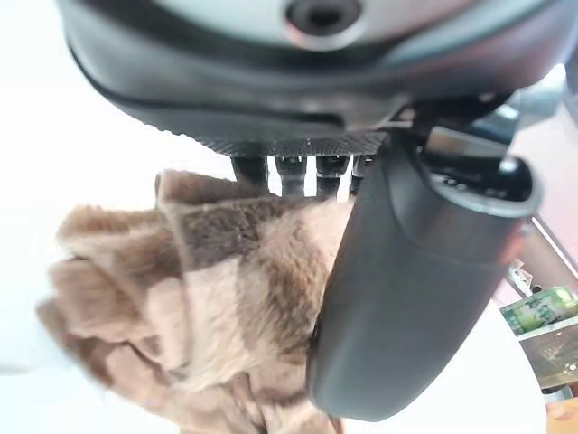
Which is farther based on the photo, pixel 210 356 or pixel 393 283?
pixel 210 356

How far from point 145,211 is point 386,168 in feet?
0.31

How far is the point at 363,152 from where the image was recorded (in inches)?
3.07

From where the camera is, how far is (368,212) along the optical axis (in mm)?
63

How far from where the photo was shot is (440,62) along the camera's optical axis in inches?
1.79

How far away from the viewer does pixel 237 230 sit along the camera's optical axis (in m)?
0.10

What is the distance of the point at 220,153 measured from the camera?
0.08 metres

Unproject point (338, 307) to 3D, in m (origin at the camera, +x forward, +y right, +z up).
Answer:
(0.078, 0.010, -0.023)

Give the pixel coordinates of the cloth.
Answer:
(200, 299)

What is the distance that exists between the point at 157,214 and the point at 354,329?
0.269 feet

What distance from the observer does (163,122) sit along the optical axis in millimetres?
60

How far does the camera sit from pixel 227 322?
0.09 metres

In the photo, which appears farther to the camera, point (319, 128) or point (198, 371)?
point (198, 371)

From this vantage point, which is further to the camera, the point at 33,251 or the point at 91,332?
the point at 33,251

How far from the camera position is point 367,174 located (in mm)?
69

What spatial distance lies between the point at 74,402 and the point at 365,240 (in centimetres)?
13.2

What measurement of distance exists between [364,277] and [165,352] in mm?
70

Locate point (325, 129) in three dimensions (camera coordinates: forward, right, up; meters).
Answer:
(0.061, 0.005, 0.022)
